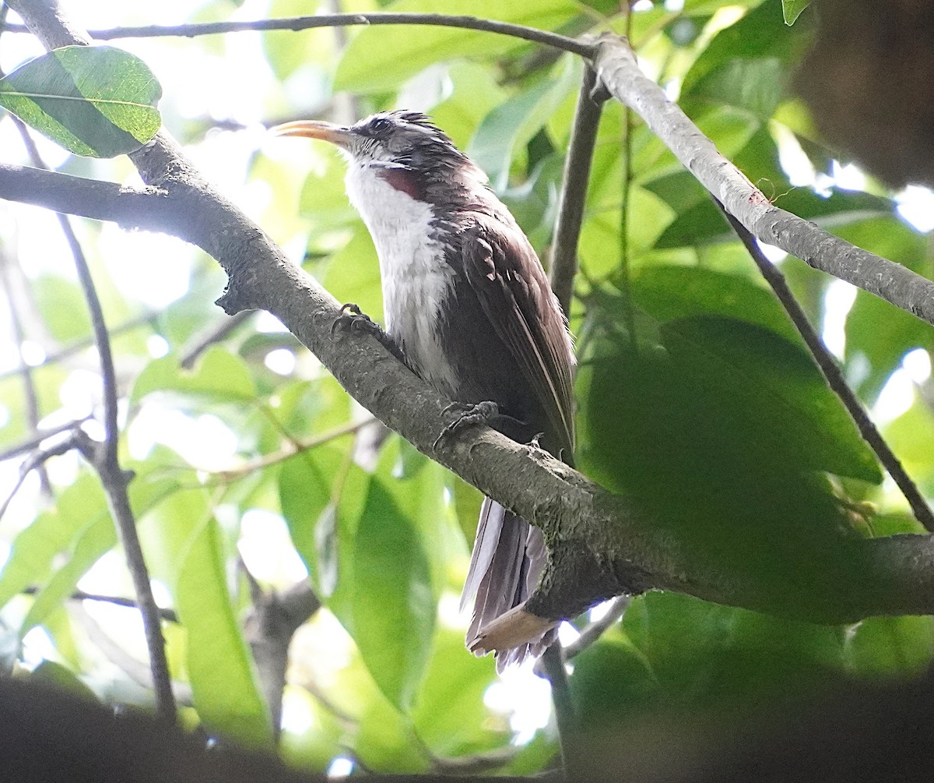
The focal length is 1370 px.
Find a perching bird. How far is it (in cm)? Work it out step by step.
Position in the image: (464, 324)
Edges: (401, 111), (546, 646)
Size in pixels = √((546 − 401)² + (646 − 111)²) = 554 px
Physical size ≈ 19.4 cm
Depth = focal length × physical size ÷ size in pixels = 1370 × 19.4 ÷ 554 = 48.0 cm
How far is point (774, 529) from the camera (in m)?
0.246
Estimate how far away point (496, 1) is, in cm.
46.8
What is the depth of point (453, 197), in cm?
50.7
